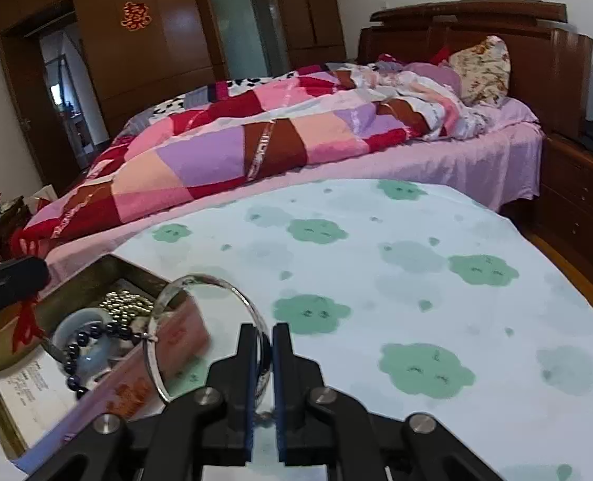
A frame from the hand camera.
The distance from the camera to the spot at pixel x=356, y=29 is 273.6 centimeters.
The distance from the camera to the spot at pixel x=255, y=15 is 326.4 centimeters.
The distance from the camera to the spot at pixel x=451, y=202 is 36.0 centimeters.
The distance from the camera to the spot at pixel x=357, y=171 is 90.0 centimeters.
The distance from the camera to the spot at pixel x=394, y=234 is 33.2 centimeters.
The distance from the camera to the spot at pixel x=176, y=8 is 237.5 centimeters.
